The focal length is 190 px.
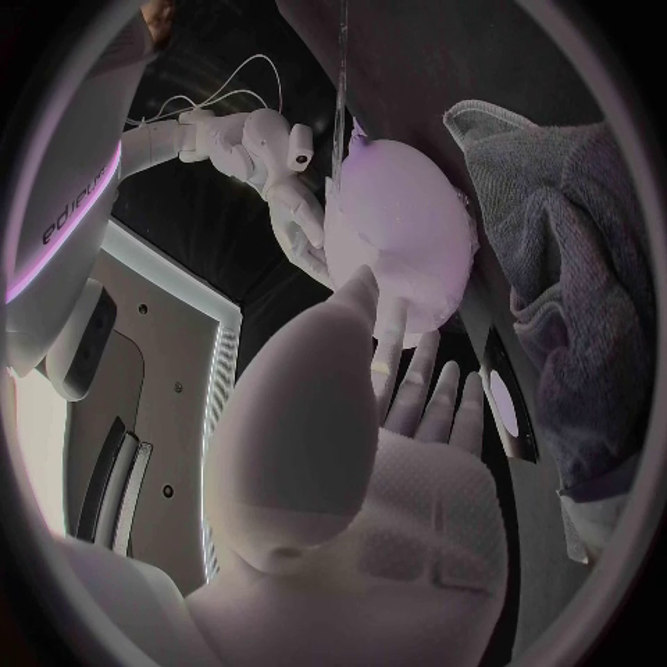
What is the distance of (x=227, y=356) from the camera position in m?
1.319

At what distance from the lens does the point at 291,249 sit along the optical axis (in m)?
0.265

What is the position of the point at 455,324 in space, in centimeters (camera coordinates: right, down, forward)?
(23.0, -1.5, 32.4)

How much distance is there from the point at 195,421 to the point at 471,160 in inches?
59.05

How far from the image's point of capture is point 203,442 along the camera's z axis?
3.287 ft

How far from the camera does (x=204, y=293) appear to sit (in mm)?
1301

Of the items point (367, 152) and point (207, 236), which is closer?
point (367, 152)

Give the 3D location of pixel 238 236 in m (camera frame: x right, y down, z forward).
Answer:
(-0.660, -0.524, 1.108)

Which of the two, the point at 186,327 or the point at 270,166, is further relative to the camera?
the point at 186,327

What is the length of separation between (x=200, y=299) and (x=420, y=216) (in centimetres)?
161.8

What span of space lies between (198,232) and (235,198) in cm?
36.7

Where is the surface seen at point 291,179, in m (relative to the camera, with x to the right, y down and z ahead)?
(-0.065, -0.179, 0.234)

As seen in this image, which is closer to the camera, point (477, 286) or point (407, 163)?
point (407, 163)

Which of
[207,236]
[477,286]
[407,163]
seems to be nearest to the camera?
[407,163]

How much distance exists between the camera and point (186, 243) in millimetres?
1046

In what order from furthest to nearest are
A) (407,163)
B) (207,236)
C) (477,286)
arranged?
1. (207,236)
2. (477,286)
3. (407,163)

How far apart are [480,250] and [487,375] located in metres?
0.186

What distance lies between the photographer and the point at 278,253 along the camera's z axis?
125.8 cm

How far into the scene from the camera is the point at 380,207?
125 mm

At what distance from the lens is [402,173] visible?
118 mm

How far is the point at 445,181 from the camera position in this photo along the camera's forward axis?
123 mm

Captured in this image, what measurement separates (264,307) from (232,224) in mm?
530
